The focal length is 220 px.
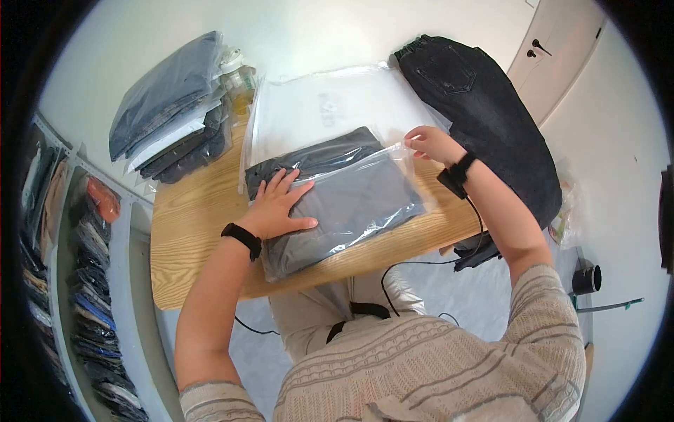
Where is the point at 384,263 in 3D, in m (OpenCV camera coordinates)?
(0.068, 0.084, 0.397)

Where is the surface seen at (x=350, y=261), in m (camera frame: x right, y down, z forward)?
(0.004, 0.077, 0.389)

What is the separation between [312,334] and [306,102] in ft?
2.078

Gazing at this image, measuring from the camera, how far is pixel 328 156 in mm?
424

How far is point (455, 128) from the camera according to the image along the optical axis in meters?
0.442

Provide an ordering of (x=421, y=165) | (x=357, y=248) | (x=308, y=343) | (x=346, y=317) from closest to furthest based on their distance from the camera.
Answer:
(x=357, y=248)
(x=421, y=165)
(x=308, y=343)
(x=346, y=317)

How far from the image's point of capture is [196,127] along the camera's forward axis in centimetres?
34.7

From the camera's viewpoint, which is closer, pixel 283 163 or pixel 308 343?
pixel 283 163

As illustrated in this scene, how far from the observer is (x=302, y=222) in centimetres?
36.0

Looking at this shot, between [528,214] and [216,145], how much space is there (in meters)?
0.659

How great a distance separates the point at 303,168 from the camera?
1.385ft

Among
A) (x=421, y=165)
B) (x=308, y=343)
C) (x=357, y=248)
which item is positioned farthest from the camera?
(x=308, y=343)

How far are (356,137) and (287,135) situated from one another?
175 millimetres

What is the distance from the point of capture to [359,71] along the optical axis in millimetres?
581

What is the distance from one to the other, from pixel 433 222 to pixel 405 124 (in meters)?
0.256

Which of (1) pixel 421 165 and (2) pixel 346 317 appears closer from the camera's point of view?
(1) pixel 421 165

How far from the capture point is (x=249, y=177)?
1.352ft

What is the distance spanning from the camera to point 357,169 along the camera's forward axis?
0.414 m

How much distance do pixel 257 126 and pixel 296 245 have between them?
1.187 feet

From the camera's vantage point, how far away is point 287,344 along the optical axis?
516mm

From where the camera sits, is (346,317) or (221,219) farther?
(346,317)

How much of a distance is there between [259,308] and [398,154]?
106.7 centimetres

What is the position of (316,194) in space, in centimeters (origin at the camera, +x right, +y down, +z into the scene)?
(-6.0, -4.7, 39.9)
